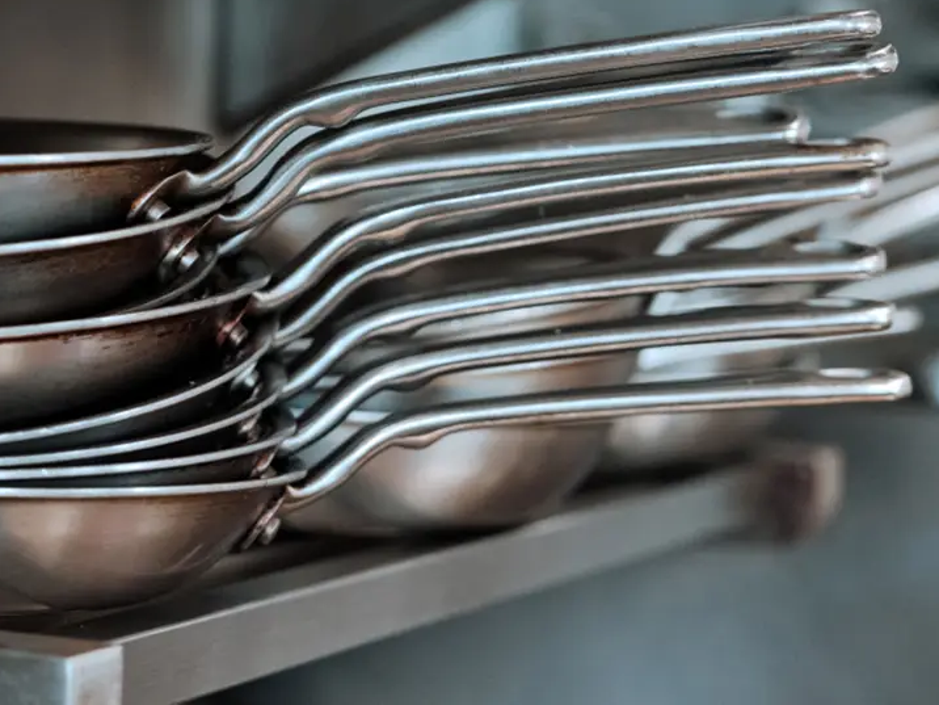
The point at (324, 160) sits 91.0 cm from the camera.
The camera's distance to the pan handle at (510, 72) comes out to 88.9 cm.
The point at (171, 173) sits 89.2 cm from the camera.
